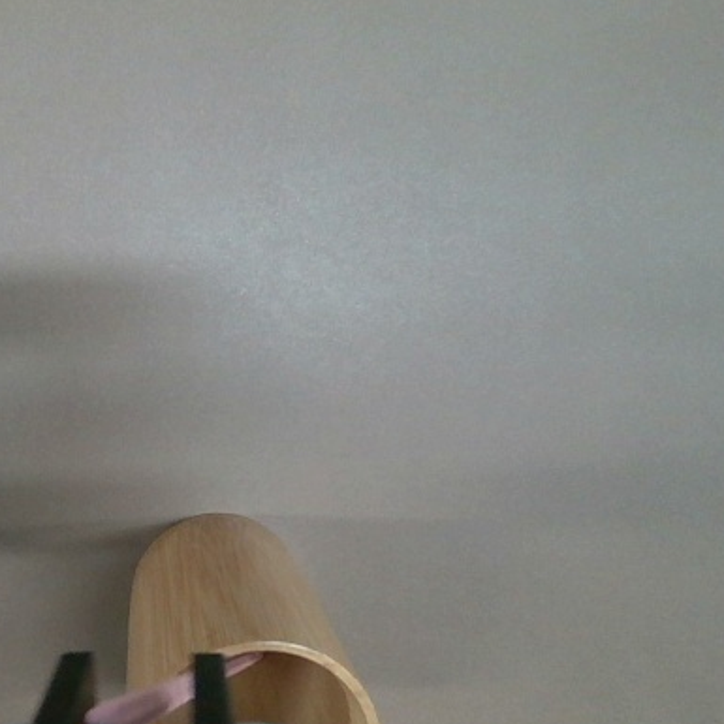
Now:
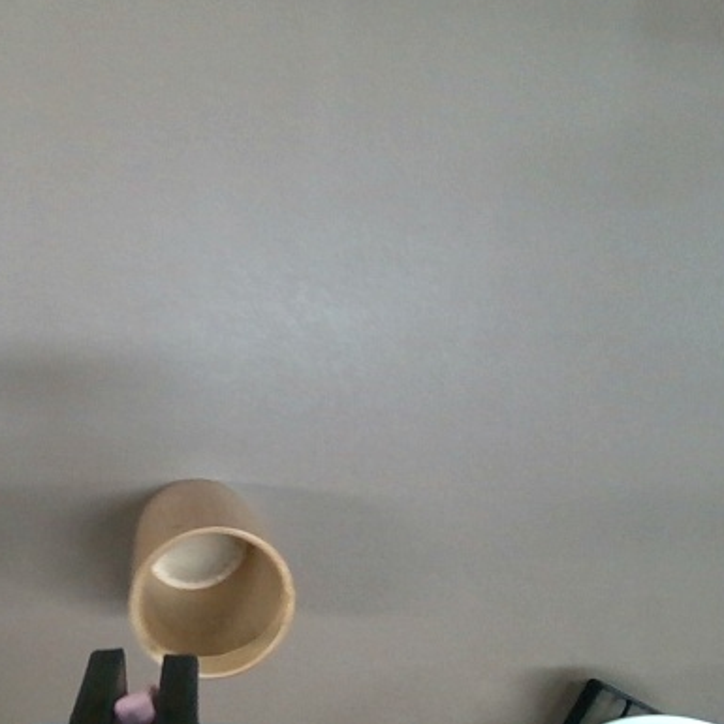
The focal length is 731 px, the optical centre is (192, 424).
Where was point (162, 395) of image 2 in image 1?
[96, 425]
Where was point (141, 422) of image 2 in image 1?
[68, 464]
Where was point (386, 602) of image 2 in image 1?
[422, 689]
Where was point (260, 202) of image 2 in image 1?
[227, 131]
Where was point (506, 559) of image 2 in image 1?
[586, 624]
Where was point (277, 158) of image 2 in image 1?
[250, 62]
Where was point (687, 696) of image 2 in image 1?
out of view
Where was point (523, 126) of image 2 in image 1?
out of view
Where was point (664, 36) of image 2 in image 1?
out of view
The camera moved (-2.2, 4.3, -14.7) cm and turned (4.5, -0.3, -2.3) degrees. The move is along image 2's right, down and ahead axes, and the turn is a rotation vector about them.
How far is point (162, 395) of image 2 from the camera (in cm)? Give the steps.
Match in image 1: (96, 425)
Lens distortion: small
Corrected for the turn = (96, 425) rotated by (-4.5, 0.3, 2.3) degrees = (98, 479)
Disparity in y = 479 − 395 = 84 px
Pixels from centre = 479 − 424 = 55 px
Depth = (focal length × move down − pixels from centre × move ahead) / disparity = (731 × 4.3 − 55 × (-14.7)) / 84 = (3143.3 − (-808.5)) / 84 = 3951.8 / 84 = 47.0 cm
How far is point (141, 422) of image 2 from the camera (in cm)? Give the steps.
Match in image 1: (68, 464)
Lens distortion: small
Corrected for the turn = (68, 464) rotated by (-4.5, 0.3, 2.3) degrees = (68, 517)
Disparity in y = 517 − 422 = 95 px
Pixels from centre = 517 − 424 = 93 px
Depth = (focal length × move down − pixels from centre × move ahead) / disparity = (731 × 4.3 − 93 × (-14.7)) / 95 = (3143.3 − (-1367.1)) / 95 = 4510.4 / 95 = 47.5 cm
